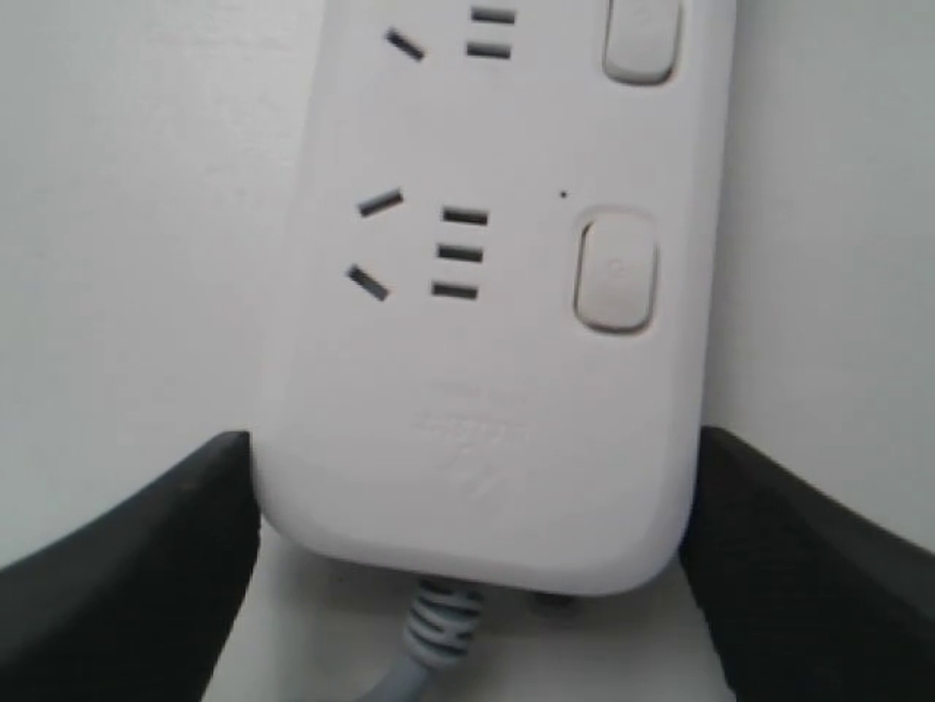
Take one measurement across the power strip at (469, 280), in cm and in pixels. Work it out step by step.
True size ≈ 6.8 cm
Opposite edges: (282, 264), (707, 302)
Size in the image = √((707 - 282)² + (302 - 264)²) = 427 px
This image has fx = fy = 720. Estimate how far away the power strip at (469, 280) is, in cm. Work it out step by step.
Distance = focal length · true size / size in the image = 720 · 6.8 / 427 = 11.5 cm
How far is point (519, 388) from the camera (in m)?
0.109
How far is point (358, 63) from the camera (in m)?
0.119
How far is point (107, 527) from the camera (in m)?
0.089
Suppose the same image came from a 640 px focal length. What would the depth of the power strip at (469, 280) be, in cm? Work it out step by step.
Distance = focal length · true size / size in the image = 640 · 6.8 / 427 = 10.2 cm
